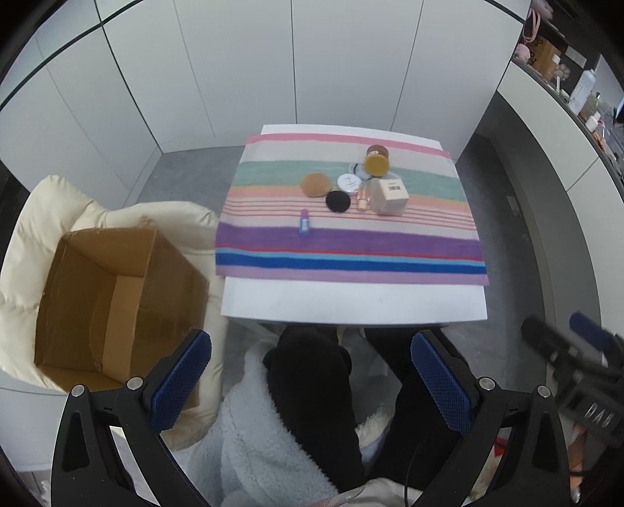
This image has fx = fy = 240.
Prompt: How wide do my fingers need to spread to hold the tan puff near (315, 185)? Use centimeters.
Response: 6.7 cm, roughly.

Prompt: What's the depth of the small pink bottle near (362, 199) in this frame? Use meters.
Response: Close to 0.481 m.

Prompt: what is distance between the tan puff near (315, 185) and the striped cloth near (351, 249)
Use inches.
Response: Approximately 6.5 in.

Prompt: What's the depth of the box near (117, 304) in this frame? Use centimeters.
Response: Somewhere near 44.0 cm.

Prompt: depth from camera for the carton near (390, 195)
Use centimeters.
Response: Depth: 41.9 cm.

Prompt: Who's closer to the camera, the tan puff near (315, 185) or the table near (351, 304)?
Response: The table, I think.

